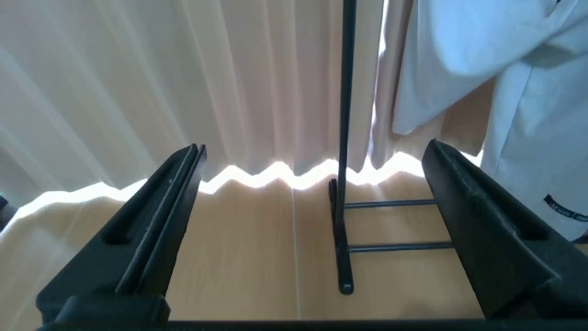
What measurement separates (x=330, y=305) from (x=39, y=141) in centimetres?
107.0

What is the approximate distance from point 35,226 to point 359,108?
1243mm

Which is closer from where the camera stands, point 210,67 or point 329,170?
point 210,67

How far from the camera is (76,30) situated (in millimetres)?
742

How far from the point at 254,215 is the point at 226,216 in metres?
0.101

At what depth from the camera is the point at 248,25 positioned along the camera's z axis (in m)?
0.758

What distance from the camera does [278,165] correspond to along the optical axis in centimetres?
112.9

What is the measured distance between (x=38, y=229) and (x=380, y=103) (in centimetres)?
128.8

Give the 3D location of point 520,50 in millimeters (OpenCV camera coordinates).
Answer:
(398, -200, 518)

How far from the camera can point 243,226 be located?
1.011 meters

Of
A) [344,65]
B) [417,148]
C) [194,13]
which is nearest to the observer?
[344,65]

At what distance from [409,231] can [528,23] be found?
63.3cm

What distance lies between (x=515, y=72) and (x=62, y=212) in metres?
1.470

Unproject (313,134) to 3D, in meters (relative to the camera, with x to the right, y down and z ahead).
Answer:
(0.074, -0.104, 1.029)

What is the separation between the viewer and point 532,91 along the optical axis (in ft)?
1.890

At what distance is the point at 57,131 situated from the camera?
962mm

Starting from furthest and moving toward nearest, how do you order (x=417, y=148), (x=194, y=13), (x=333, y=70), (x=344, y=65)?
(x=417, y=148), (x=333, y=70), (x=194, y=13), (x=344, y=65)

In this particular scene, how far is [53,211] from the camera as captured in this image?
3.721 feet

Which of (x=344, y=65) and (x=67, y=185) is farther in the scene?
(x=67, y=185)

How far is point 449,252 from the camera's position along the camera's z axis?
0.887 metres

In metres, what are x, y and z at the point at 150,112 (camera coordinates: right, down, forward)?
(-0.437, -0.161, 0.918)

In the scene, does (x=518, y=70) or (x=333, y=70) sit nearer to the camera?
(x=518, y=70)

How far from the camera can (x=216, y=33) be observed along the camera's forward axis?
753mm
